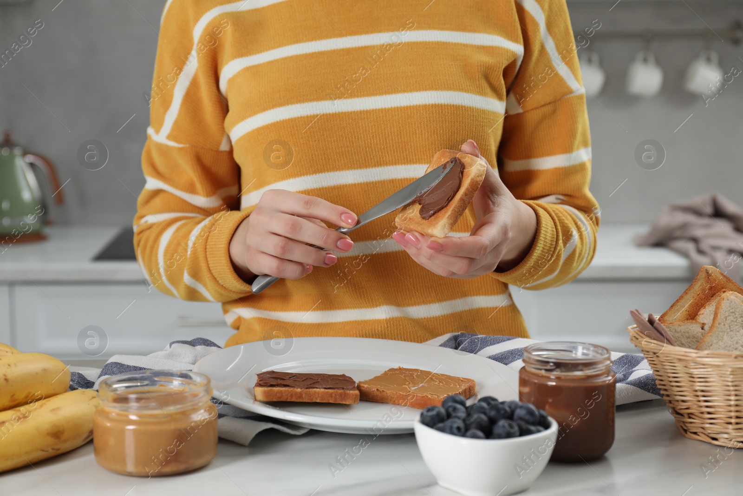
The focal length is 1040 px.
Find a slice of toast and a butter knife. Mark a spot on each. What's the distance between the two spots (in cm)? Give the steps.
Slice of toast: at (414, 387), depth ~ 82.2 cm
Butter knife: at (375, 212), depth ~ 88.0 cm
Gap across the image ~ 14.3 cm
Depth gap = 88.0 - 82.2 = 5.8 cm
Straight-line distance = sqrt(gap across the image**2 + depth gap**2) = sqrt(14.3**2 + 5.8**2) = 15.4 cm
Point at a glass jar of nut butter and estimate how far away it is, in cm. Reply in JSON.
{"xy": [155, 422], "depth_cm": 72.4}
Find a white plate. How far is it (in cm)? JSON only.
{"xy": [352, 364], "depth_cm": 91.1}
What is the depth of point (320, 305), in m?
1.015
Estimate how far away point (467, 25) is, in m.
1.020
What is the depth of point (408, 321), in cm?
101.0
